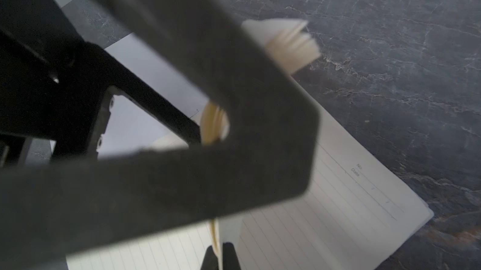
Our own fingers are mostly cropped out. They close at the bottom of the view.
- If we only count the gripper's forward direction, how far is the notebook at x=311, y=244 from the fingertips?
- Estimated 4.7 centimeters.
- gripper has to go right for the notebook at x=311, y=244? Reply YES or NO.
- YES
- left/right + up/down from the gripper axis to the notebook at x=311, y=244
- It's 6.9 centimeters right and 4.5 centimeters down in the gripper's frame.
